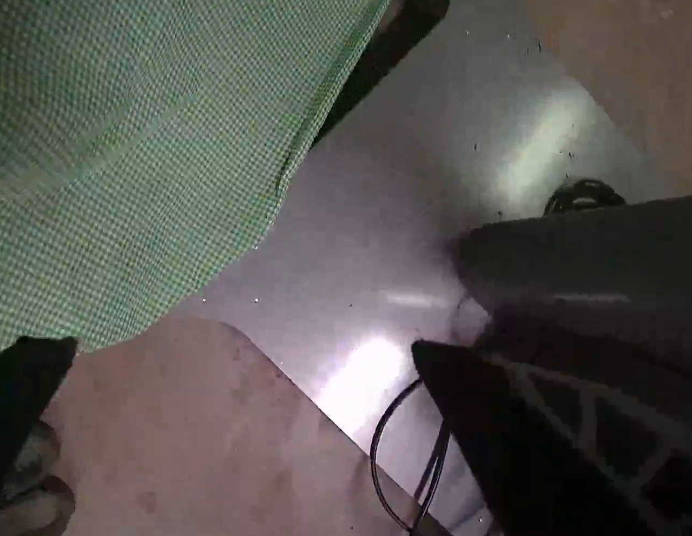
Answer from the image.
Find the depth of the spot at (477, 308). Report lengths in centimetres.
66.9 centimetres.
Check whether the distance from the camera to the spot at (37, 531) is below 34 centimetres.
No.
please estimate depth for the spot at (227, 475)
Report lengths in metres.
0.666 metres.
